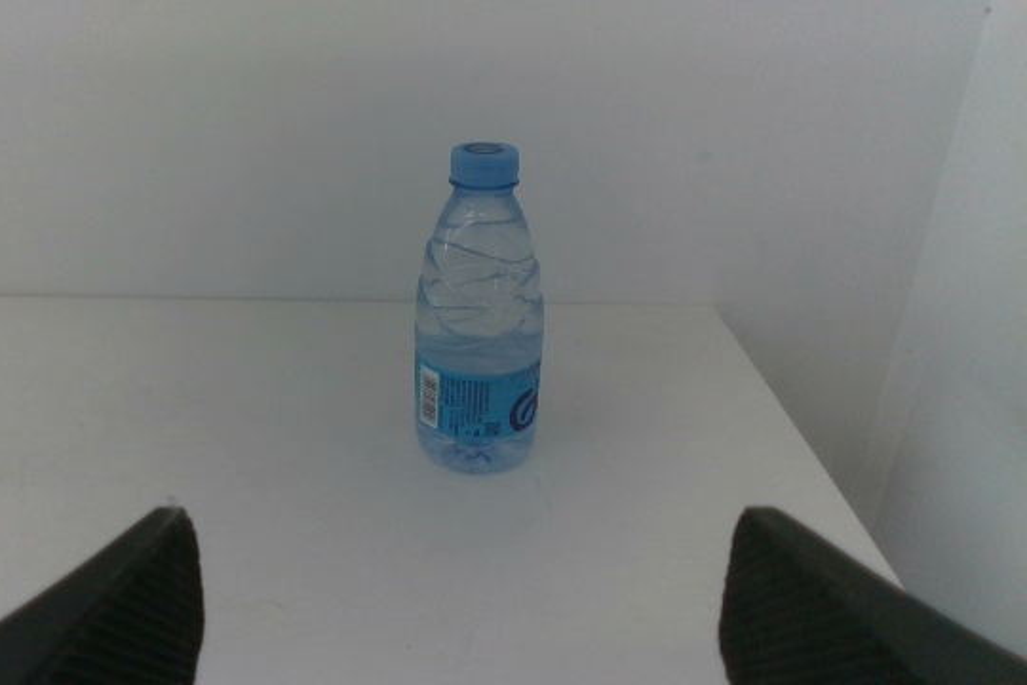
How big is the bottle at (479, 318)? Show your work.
Actual span ~ 16.6 cm
Endpoints: (479, 143), (479, 472)
Span in pixels = 472 - 143 = 329 px
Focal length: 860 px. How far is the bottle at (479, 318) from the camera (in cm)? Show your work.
Distance from the camera = focal length * actual span / span in pixels = 860 * 16.6 / 329 = 43.4 cm
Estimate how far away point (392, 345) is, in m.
0.578
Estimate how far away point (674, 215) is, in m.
0.621
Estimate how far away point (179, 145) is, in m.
0.604
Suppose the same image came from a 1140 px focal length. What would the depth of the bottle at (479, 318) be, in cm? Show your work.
Distance from the camera = focal length * actual span / span in pixels = 1140 * 16.6 / 329 = 57.5 cm
